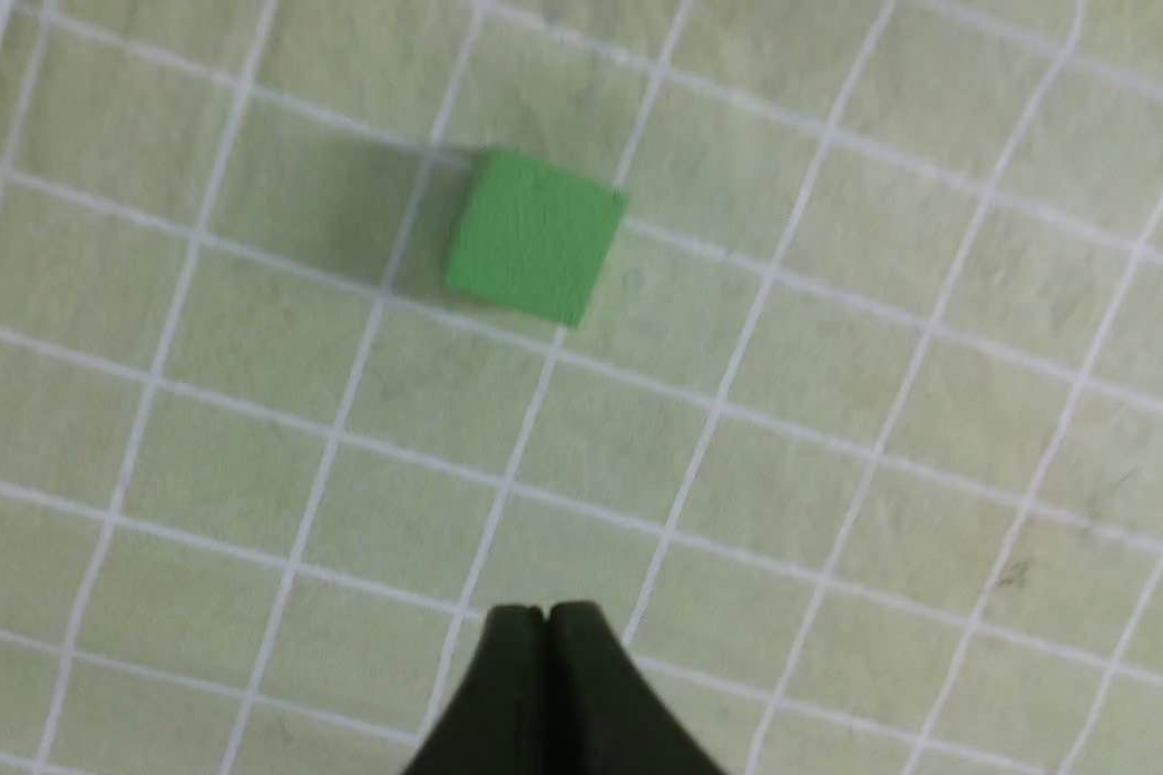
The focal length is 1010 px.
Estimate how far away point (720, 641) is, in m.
0.287
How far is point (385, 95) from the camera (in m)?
0.252
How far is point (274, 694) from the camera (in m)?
0.278
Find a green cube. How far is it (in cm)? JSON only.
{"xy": [535, 236], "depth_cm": 22.7}
